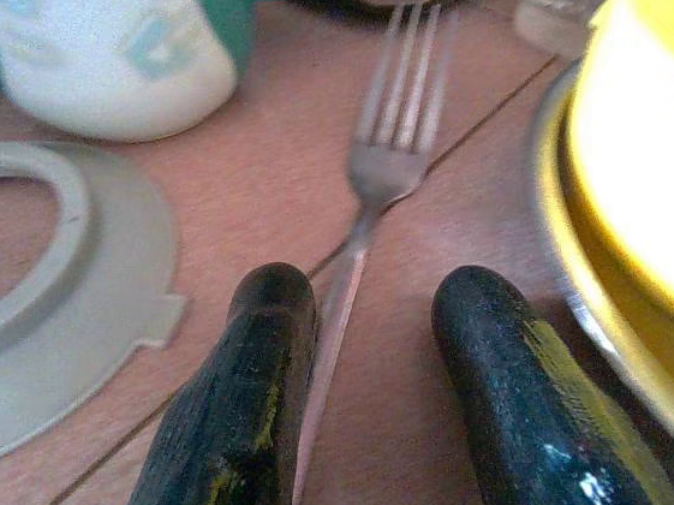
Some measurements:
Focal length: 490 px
1. distance from camera to the point at (132,368)?
The camera is 10.5 cm from the point at (132,368).
2. Given the point at (347,64) and the point at (18,153), return the one farther from the camera.
The more distant is the point at (347,64).
3. What's the z-distance of the fork at (373,202) from the camera?
13.5 cm, roughly.
4. Estimate the true distance between the fork at (373,202) and the point at (132,368).
My estimate is 7.4 cm.
5. is the point at (645,108) nearer to camera compared to the point at (191,223)
Write 1 for yes and 0 for no.
1
